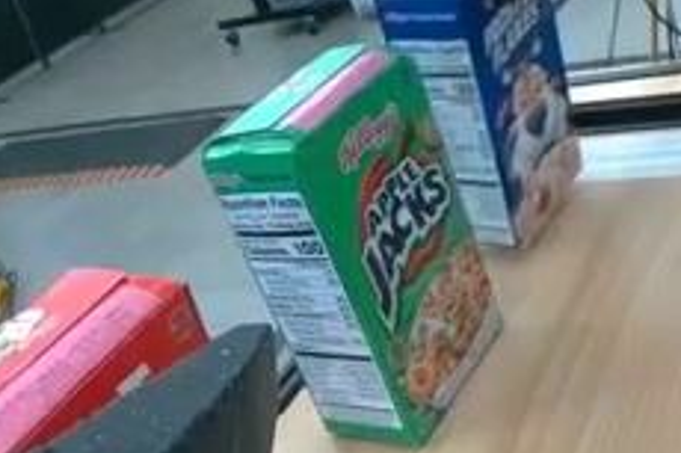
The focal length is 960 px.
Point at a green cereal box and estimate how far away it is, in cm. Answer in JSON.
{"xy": [327, 164], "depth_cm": 29.5}
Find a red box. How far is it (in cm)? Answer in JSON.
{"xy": [108, 327], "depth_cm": 21.5}
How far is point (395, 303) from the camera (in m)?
0.32
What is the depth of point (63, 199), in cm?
354.5
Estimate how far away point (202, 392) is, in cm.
8.6
